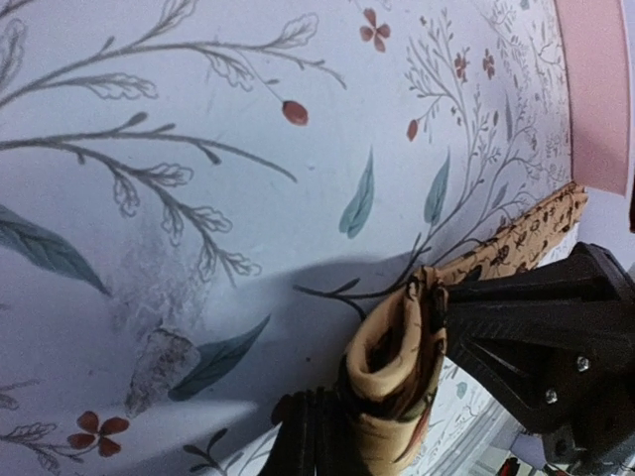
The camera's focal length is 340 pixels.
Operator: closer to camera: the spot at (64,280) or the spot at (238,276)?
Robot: The spot at (64,280)
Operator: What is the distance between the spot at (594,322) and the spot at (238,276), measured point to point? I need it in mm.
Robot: Approx. 119 mm
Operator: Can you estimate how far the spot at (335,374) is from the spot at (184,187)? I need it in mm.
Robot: Approx. 78 mm
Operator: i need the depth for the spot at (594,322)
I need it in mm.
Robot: Approx. 88 mm
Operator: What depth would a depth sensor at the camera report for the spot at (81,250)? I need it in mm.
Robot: Approx. 53 mm
